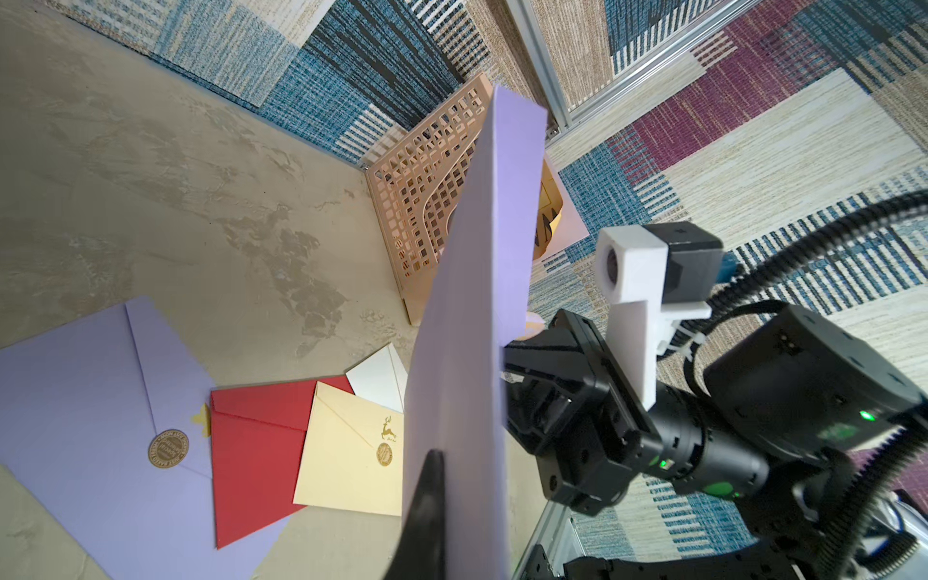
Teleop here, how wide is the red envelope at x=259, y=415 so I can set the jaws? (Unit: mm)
Roughly 72 millimetres.
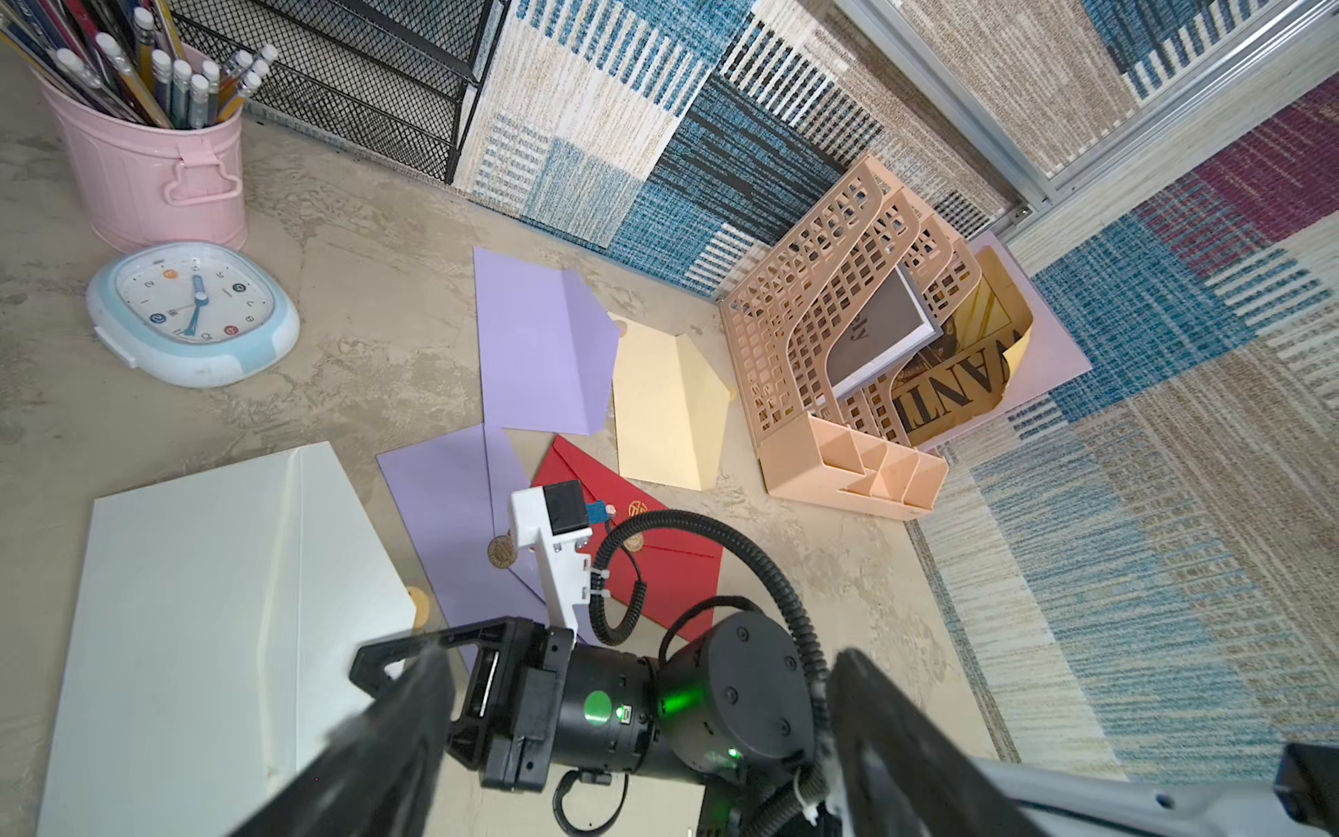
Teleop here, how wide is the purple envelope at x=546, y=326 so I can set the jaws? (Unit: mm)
Roughly 146 millimetres.
